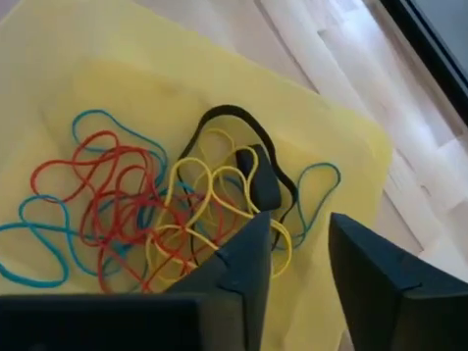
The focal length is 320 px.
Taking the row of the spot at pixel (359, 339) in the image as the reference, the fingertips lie above it.
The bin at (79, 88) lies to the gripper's left.
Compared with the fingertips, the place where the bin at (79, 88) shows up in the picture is higher.
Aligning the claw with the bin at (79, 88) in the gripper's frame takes 163 mm left and 32 mm up.
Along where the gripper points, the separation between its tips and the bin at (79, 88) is 159 mm.
